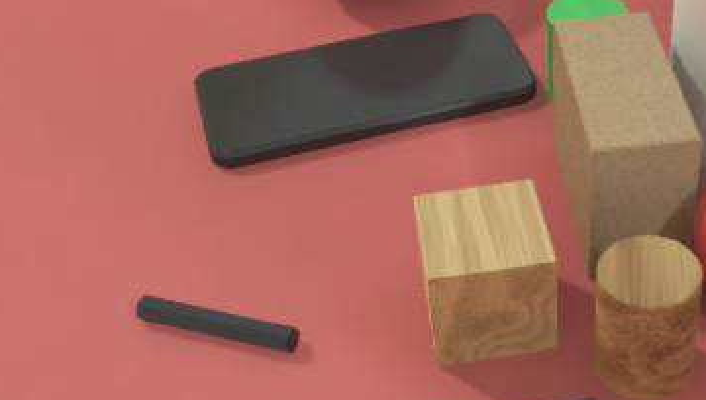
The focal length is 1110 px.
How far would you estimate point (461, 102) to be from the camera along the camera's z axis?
1.538ft

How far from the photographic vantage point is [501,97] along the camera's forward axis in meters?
0.47

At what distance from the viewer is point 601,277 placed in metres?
0.33

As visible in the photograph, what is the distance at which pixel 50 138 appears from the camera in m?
0.50

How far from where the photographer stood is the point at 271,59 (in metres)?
0.51
